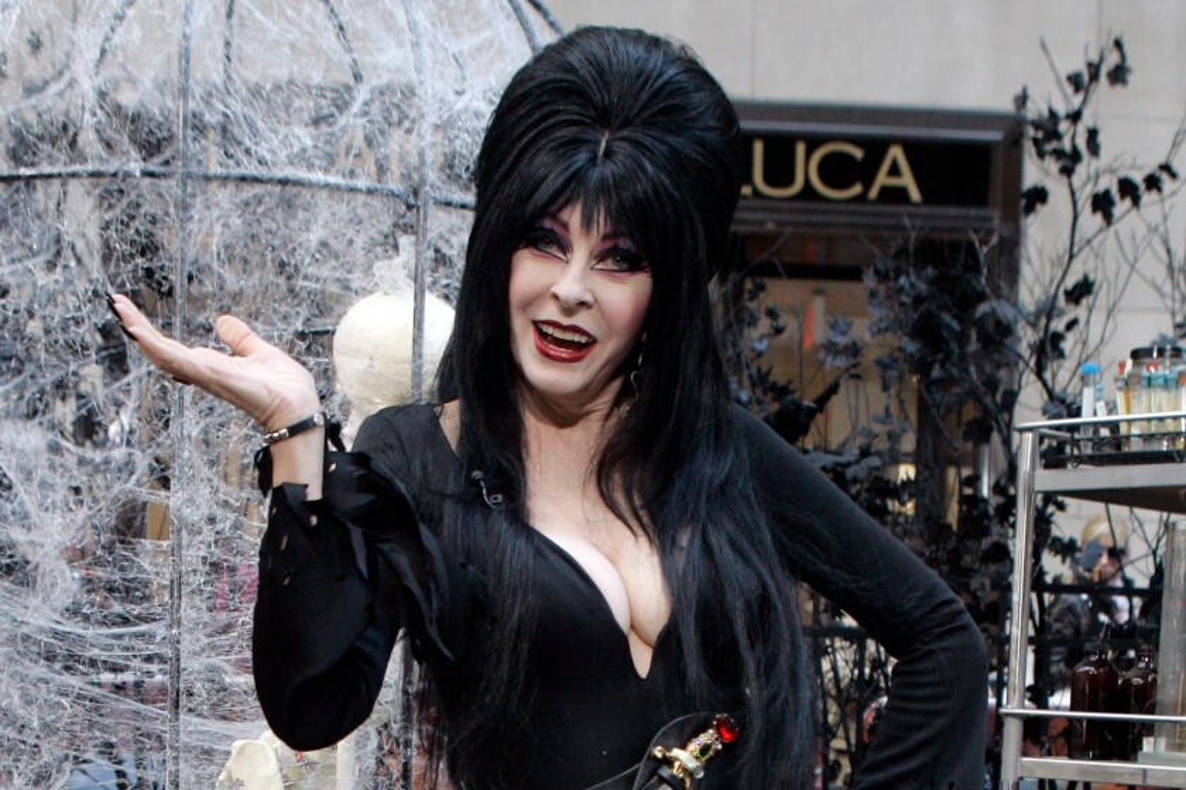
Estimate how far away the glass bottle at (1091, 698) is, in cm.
337.3
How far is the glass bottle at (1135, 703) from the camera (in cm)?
330.1
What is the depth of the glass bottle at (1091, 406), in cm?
317.4
